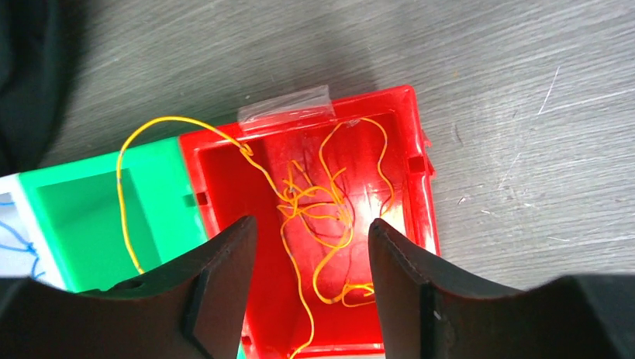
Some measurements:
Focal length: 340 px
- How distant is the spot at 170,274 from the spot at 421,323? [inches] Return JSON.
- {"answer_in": 2.4}
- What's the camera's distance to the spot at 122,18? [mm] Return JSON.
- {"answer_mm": 246}
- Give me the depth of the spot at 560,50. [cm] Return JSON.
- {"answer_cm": 19.0}
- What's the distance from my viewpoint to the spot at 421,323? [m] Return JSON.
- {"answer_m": 0.074}
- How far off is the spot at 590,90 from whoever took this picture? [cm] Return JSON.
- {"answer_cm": 19.2}
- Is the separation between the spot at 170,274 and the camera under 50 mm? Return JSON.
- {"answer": false}
